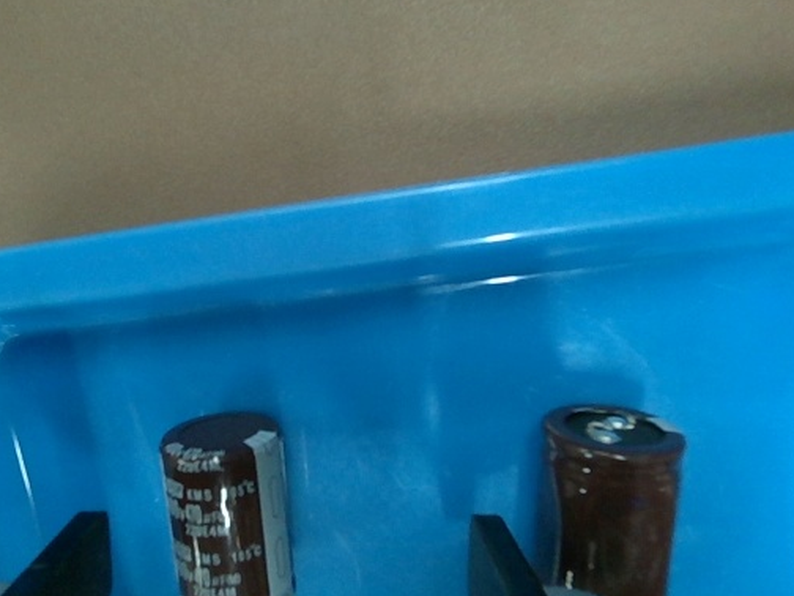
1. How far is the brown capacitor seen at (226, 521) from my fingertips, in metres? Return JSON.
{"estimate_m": 0.029}
